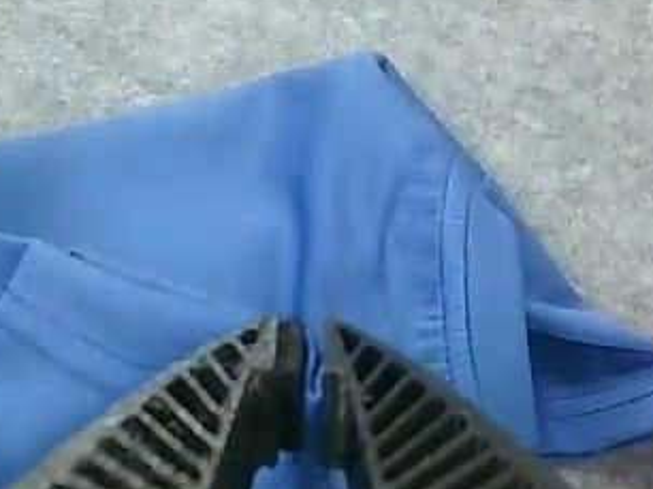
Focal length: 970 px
Estimate the camera's range to point <152, 41>. Answer in a sentence. The distance between the lens and point <152, 41> is 12.9 inches.
How far is point <199, 13> beyond point <617, 351> as seen from the camera? Answer in a sentence. The difference in camera distance, point <199, 13> minus point <617, 351>, is 1.9 inches.
Need to know the nearer one: point <568, 48> or point <389, 167>. Answer in a sentence. Checking point <568, 48> against point <389, 167>, the one with less depth is point <389, 167>.
If you stretched a string from point <389, 167> straight to point <568, 48>, how long would it be? Answer in a sentence. A straight line from point <389, 167> to point <568, 48> would be 3.8 inches long.
What's the camera's distance to point <103, 154>? Answer in a sentence. Measured from the camera, point <103, 154> is 11.8 inches away.
What's the distance from my viewpoint to point <530, 203>? Answer in a sentence. The distance from the camera to point <530, 203> is 12.5 inches.
Can you measure point <617, 351> to point <152, 41>? Answer in a sentence. Taking depth into account, point <617, 351> and point <152, 41> are 7.1 inches apart.
Point <530, 203> and point <103, 154>: distance? Answer in a sentence. The distance separating point <530, 203> and point <103, 154> is roughly 5.4 inches.
